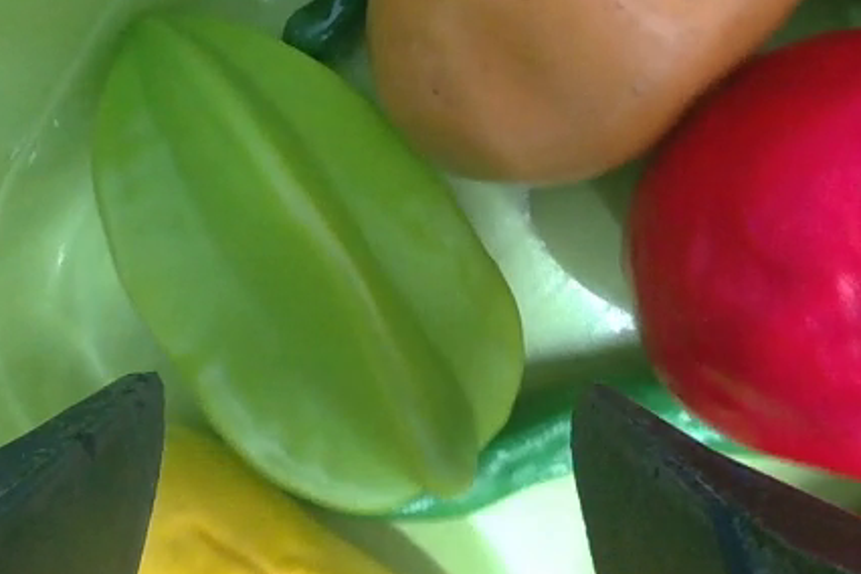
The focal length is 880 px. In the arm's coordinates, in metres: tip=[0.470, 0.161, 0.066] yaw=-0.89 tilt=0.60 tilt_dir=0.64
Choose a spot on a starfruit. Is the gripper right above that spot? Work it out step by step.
Starfruit: pixel (318, 290)
Where the gripper would land: (362, 401)
Error right in the picture ~ -0.006 m
Error up in the picture ~ 0.021 m
Picture right, in the arm's axes = (cos(yaw), sin(yaw)) = (cos(-0.89), sin(-0.89)) = (0.629, -0.777)
Picture up, in the arm's axes = (-sin(yaw), cos(yaw)) = (0.777, 0.629)
Move = error right * picture right + error up * picture up = -0.006 * (0.629, -0.777) + 0.021 * (0.777, 0.629) = (0.013, 0.018) m
Target = tip + move = (0.470, 0.161) + (0.013, 0.018) = (0.483, 0.179) m
Distance to move = sqrt(0.013**2 + 0.018**2) = 0.022 m
Lined up (within 0.02 m)? 0.022 >= 0.02, so no
